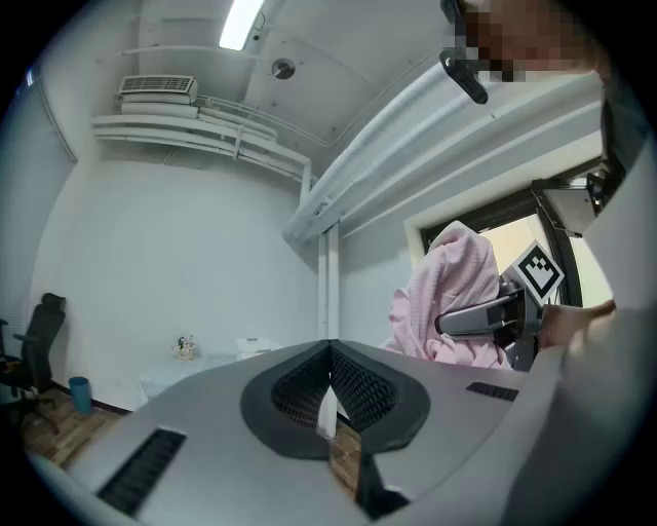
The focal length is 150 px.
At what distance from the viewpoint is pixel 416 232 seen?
106.5 cm

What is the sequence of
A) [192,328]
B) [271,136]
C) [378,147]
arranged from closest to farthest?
[378,147] < [192,328] < [271,136]

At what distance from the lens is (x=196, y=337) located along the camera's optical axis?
1021mm

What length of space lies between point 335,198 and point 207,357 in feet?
5.589

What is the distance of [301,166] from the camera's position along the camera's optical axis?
164.2 centimetres

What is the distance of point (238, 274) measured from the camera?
4.436ft

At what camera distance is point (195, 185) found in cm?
124.3

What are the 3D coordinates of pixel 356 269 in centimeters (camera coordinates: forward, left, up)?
(140.3, -25.9, -5.0)

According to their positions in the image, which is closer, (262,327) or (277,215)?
(262,327)

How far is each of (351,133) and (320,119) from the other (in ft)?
1.361

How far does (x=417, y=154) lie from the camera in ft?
2.242

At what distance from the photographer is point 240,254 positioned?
4.600 feet

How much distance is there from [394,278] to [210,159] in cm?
232.6

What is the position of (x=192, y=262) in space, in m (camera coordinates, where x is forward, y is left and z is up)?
(1.135, 1.224, 0.016)

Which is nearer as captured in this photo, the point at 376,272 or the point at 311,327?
the point at 376,272

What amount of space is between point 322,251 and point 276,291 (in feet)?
2.042

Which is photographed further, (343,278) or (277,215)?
(277,215)

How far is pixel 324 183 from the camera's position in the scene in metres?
0.956

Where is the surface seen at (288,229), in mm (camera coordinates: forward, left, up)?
(1553, 408, 358)

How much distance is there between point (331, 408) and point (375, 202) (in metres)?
1.807

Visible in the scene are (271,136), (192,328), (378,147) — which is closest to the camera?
(378,147)

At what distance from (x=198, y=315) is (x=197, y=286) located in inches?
10.28

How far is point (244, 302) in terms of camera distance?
4.361 feet
